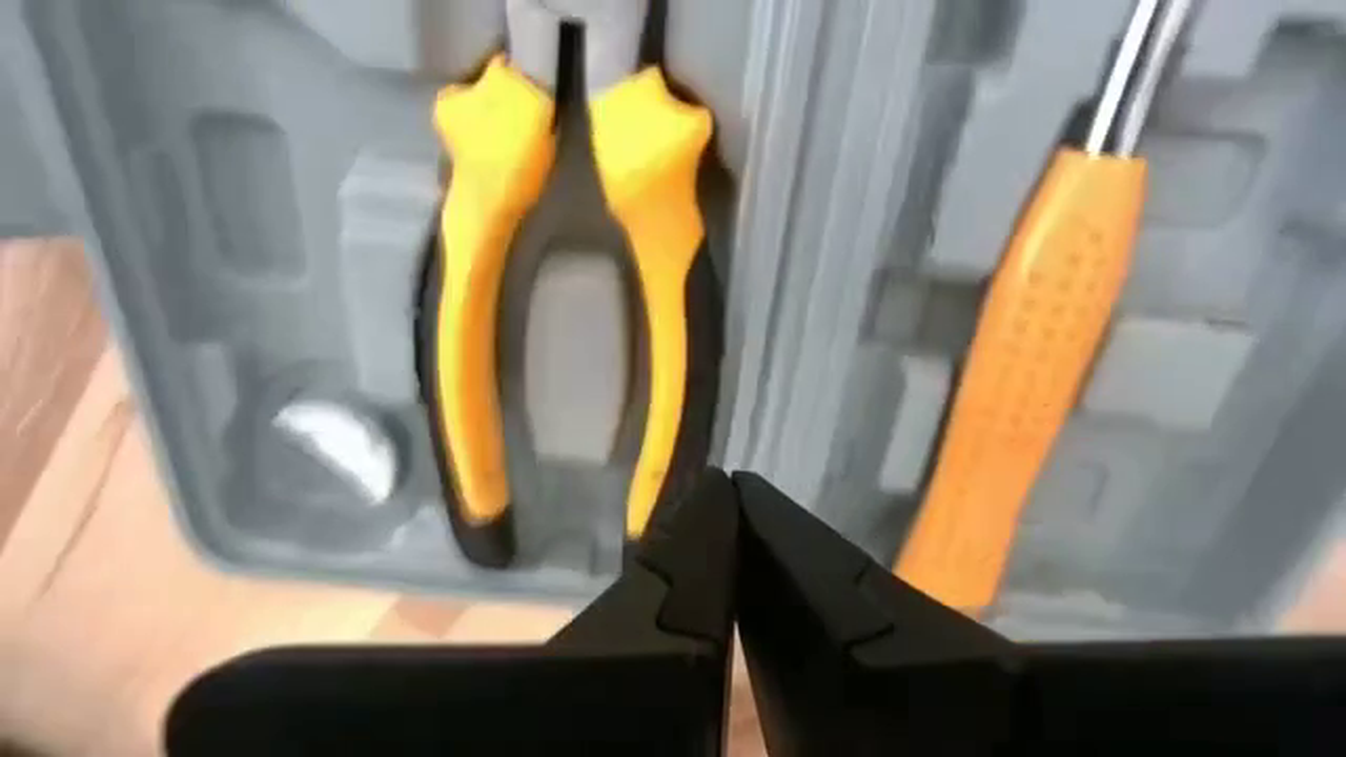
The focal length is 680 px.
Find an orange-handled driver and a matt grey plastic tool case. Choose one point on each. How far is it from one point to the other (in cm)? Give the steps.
Orange-handled driver: at (1058, 280), depth ≈ 12.0 cm
Matt grey plastic tool case: at (217, 139), depth ≈ 12.4 cm
Offset in the image plane ≈ 15.4 cm
Depth offset = 12.4 − 12.0 = 0.4 cm
Distance = √(offset in the image plane² + depth offset²) = √(15.4² + 0.4²) = 15.4 cm
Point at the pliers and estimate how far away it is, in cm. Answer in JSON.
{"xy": [493, 112], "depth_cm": 10.7}
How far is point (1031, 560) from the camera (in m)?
0.166
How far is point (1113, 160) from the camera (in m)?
0.111
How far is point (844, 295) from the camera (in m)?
0.121
